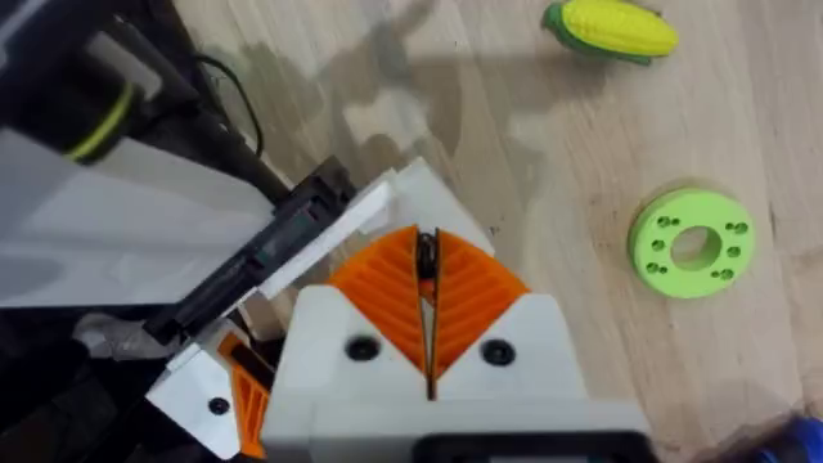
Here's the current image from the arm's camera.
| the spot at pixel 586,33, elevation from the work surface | 2.8 centimetres |
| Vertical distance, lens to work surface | 37.1 centimetres |
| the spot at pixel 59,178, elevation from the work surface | 26.6 centimetres |
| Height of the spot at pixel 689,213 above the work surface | 2.0 centimetres |
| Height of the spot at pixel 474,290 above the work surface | 24.4 centimetres |
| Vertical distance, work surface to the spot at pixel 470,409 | 29.6 centimetres |
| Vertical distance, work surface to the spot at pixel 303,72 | 0.0 centimetres |
